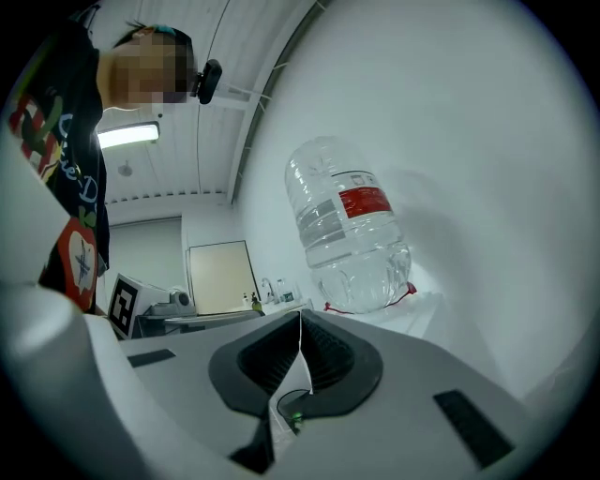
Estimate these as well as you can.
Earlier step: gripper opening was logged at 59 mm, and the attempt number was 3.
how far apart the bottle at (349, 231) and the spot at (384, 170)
33.8 cm

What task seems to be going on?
Possibly handling a thin white item

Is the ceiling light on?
Yes, the ceiling light is on.

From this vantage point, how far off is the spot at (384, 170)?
41.2 cm

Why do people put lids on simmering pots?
A lid keeps heat and steam in, so food cooks faster.

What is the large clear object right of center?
A big plastic water bottle

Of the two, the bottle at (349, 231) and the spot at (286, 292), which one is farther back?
the spot at (286, 292)

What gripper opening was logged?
The logged gripper opening was 59 mm.

